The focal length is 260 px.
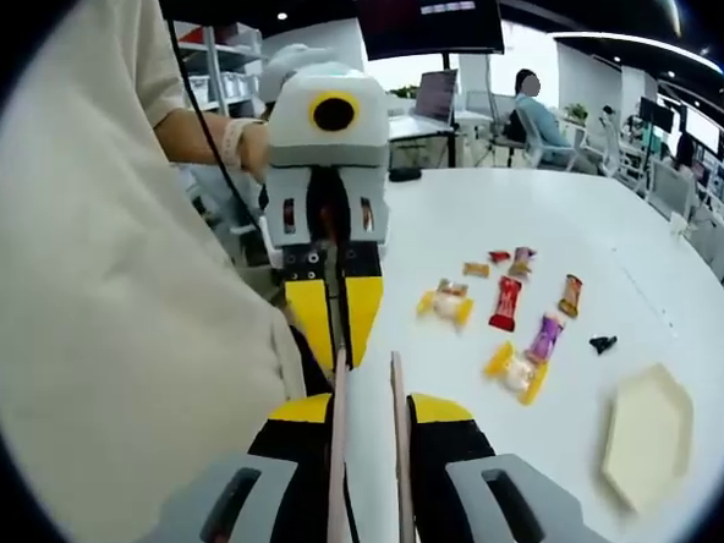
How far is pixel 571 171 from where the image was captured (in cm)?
141.5

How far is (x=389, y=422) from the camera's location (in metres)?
0.240

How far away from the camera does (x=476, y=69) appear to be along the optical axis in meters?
3.162

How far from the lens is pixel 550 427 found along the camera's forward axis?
0.188m

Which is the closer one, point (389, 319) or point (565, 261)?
point (389, 319)

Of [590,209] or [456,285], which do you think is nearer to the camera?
[456,285]

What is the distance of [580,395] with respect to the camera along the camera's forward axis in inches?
7.90

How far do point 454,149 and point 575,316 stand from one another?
94.0 cm

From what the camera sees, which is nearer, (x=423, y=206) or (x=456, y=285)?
(x=456, y=285)

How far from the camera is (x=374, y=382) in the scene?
0.920 ft

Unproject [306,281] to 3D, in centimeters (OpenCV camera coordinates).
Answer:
(-2.9, 0.5, 13.3)

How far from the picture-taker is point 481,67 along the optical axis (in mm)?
3123

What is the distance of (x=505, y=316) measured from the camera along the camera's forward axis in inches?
11.88

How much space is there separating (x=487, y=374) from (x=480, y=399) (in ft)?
0.108

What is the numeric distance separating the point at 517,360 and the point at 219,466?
0.970 feet

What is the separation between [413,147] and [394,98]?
948mm

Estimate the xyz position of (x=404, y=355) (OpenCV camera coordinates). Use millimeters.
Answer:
(51, 102, 302)
